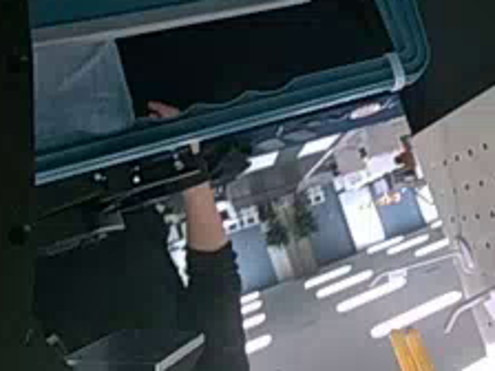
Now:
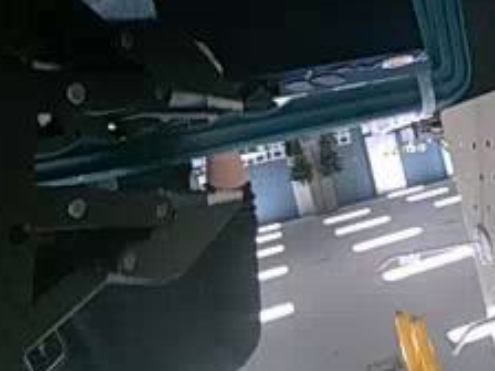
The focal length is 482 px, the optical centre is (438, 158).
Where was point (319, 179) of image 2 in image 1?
[295, 242]
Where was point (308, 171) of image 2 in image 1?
[283, 234]
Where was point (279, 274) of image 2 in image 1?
[263, 345]
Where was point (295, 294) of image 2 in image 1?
[281, 363]
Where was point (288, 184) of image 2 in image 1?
[264, 251]
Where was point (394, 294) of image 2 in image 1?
[384, 349]
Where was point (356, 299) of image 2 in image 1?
[346, 359]
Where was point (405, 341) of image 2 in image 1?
[401, 352]
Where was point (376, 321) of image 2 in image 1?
out of view
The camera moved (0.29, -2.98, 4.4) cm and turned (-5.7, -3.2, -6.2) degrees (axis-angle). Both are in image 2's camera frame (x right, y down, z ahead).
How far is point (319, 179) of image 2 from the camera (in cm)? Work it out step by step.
Match in image 1: (295, 242)
Lens distortion: small
Without the rotation = (295, 242) rotated by (5.7, 3.2, 6.2) degrees = (320, 178)
Parallax in x = 320 − 319 = 1 px, too small to triangulate
Estimated depth ≈ 595.2 cm
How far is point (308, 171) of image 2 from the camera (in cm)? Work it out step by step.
Match in image 1: (283, 234)
Lens distortion: small
Without the rotation = (283, 234) rotated by (5.7, 3.2, 6.2) degrees = (309, 169)
Parallax in y = 169 − 171 = -2 px, too small to triangulate
Estimated depth ≈ 589.9 cm
